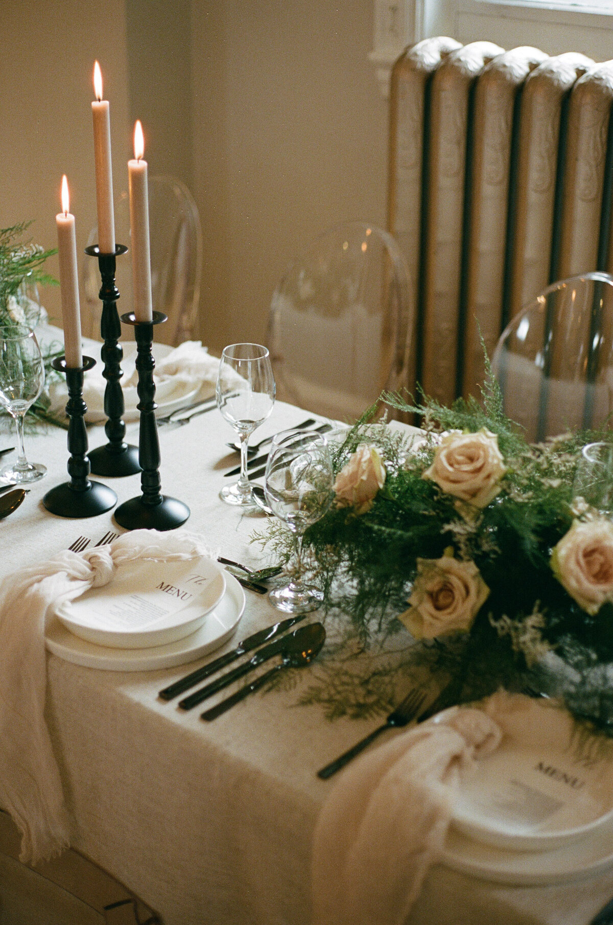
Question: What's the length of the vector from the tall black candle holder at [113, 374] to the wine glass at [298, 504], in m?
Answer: 0.51 m

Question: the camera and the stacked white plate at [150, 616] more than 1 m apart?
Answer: yes

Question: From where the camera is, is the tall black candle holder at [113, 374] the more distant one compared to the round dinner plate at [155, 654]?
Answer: yes

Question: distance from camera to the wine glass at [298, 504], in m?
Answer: 1.79 m

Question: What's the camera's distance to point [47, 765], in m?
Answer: 1.73 m

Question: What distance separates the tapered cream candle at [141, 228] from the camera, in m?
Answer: 1.93 m

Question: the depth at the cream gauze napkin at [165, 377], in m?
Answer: 2.52 m

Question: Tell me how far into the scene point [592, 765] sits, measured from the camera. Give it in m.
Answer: 1.53 m

